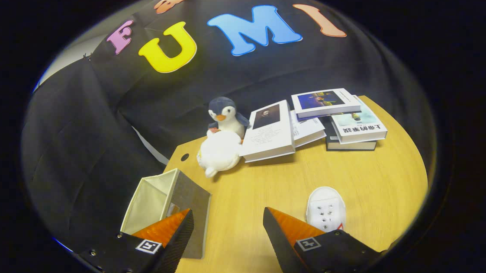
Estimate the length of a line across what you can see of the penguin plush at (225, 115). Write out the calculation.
Physical size ≈ 15.3 cm
Endpoints: (208, 110), (248, 122)
Size in the image = √((248 − 208)² + (122 − 110)²) = 42 px
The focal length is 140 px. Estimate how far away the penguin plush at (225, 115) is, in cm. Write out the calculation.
Depth = focal length × physical size ÷ size in the image = 140 × 15.3 ÷ 42 = 51.0 cm
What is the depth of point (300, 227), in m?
0.10
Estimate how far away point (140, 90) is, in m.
0.66
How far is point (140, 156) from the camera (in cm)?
91.6
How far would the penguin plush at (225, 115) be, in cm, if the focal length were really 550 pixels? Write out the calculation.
Depth = focal length × physical size ÷ size in the image = 550 × 15.3 ÷ 42 = 200.4 cm
